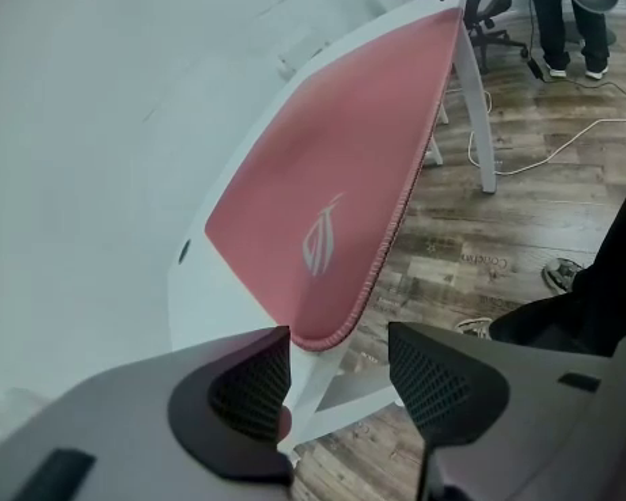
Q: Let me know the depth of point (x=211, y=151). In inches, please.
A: Approximately 25.6 inches.
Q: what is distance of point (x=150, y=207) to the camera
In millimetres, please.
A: Approximately 571 millimetres.
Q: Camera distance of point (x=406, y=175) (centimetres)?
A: Approximately 10.4 centimetres.
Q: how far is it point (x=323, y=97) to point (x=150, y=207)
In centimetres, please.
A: Approximately 63.5 centimetres.
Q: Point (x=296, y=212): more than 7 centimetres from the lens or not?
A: Yes.
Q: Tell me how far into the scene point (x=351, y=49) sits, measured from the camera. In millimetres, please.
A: Approximately 301 millimetres.
